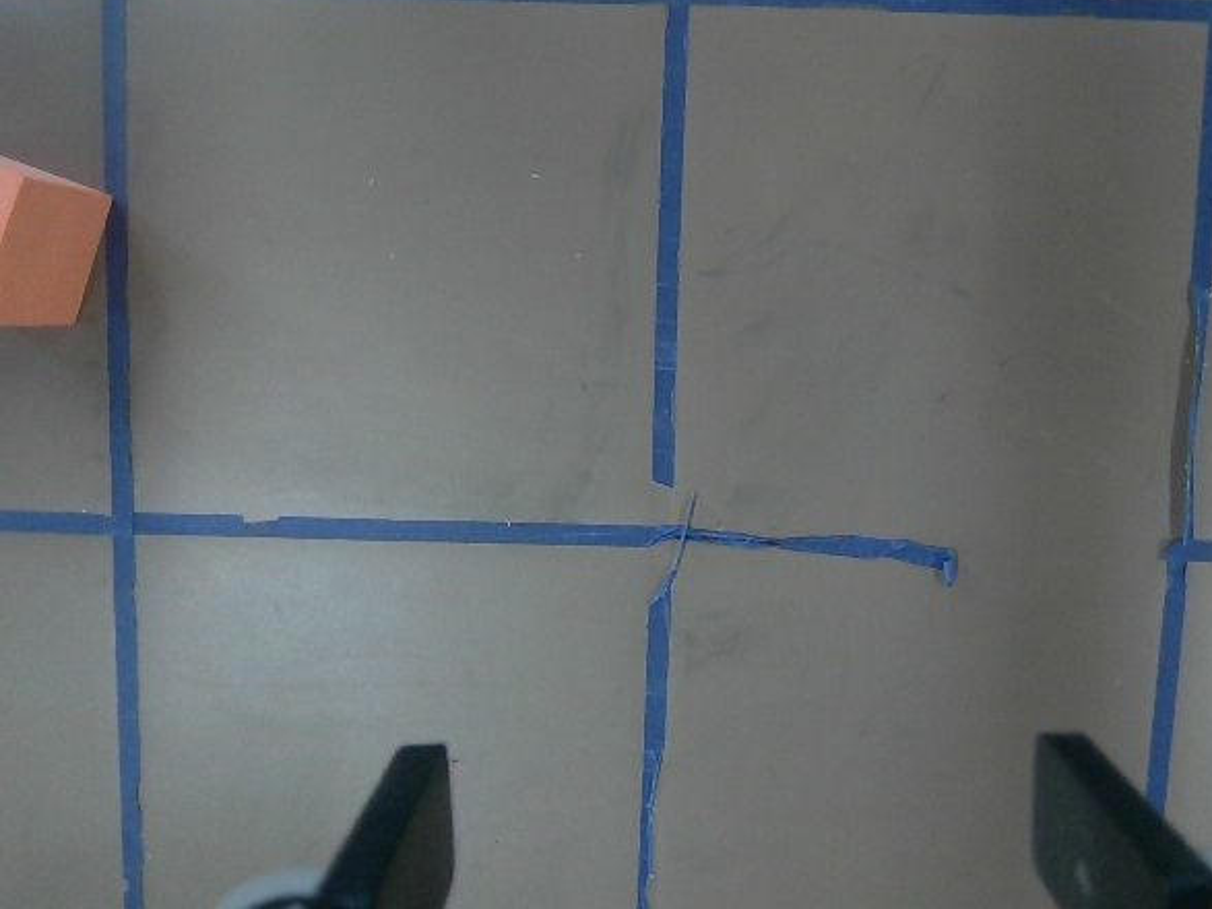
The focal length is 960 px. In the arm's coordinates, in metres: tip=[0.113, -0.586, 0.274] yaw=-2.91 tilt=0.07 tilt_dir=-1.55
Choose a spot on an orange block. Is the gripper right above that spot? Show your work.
Orange block: pixel (52, 217)
Where the gripper would land: (689, 522)
Offset right in the picture ~ -0.254 m
Offset up in the picture ~ 0.136 m
Picture right, in the arm's axes = (cos(yaw), sin(yaw)) = (cos(-2.91), sin(-2.91)) = (-0.973, -0.230)
Picture up, in the arm's axes = (-sin(yaw), cos(yaw)) = (0.230, -0.973)
Move = offset right * picture right + offset up * picture up = -0.254 * (-0.973, -0.230) + 0.136 * (0.230, -0.973) = (0.278, -0.074) m
Goal = tip + move = (0.113, -0.586) + (0.278, -0.074) = (0.391, -0.660) m
Length of the move = sqrt(0.278**2 + (-0.074)**2) = 0.288 m
Lined up (within 0.02 m)? 0.288 >= 0.02, so no
